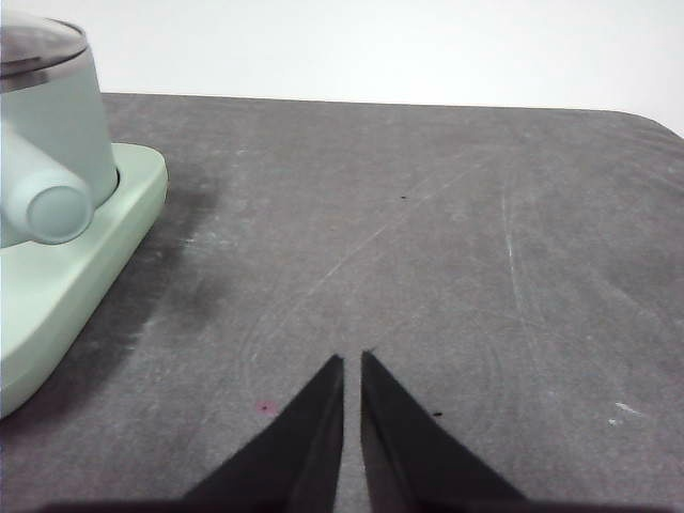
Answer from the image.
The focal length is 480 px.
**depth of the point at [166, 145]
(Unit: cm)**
52.7 cm.

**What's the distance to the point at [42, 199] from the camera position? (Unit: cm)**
18.7 cm.

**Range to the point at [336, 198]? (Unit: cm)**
44.4 cm.

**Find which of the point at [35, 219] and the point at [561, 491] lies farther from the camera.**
The point at [561, 491].

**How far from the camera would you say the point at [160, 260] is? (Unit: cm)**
35.1 cm.

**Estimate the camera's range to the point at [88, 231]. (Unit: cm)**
27.6 cm.

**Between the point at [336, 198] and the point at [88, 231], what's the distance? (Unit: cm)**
22.0 cm.

